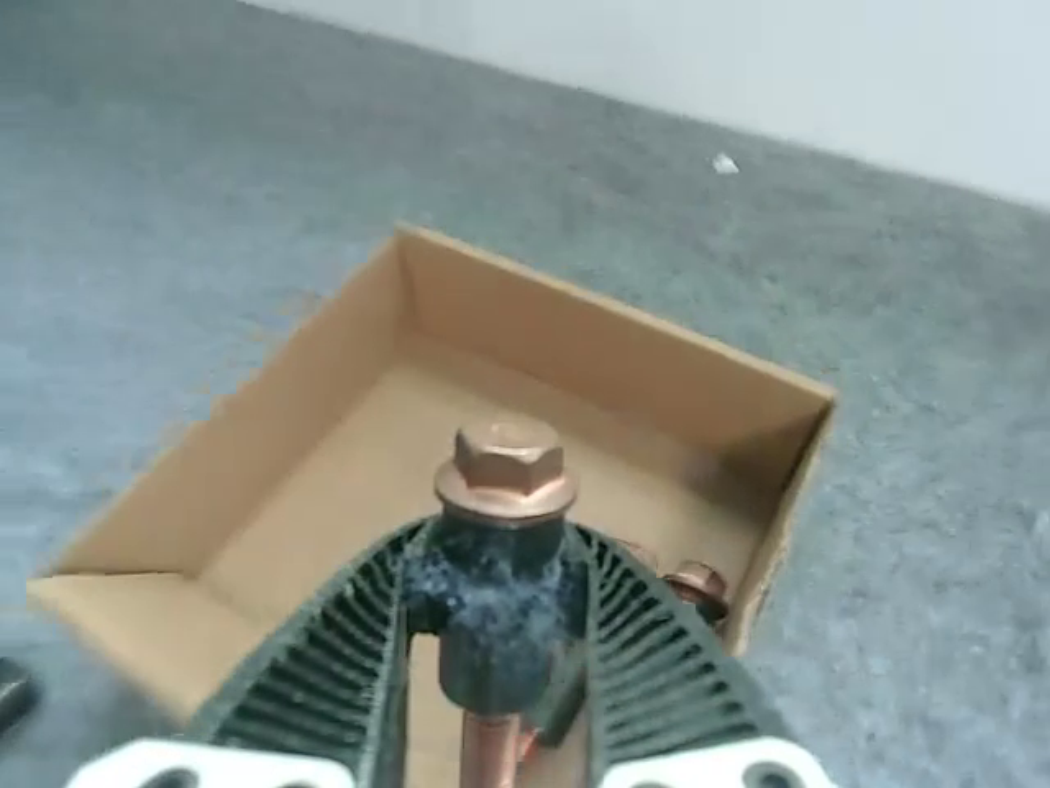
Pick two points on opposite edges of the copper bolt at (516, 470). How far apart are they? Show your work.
Real span ≈ 1.8 cm
Edge pixels: (453, 457), (577, 484)
Apparent span = √((577 - 453)² + (484 - 457)²) = 127 px
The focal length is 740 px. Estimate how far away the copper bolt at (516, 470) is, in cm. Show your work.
Depth = focal length · real span / apparent span = 740 · 1.8 / 127 = 10.5 cm
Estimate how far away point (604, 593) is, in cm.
10.4
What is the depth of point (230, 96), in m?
0.398
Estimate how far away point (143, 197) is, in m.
0.349
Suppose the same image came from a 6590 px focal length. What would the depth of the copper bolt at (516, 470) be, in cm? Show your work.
Depth = focal length · real span / apparent span = 6590 · 1.8 / 127 = 93.4 cm
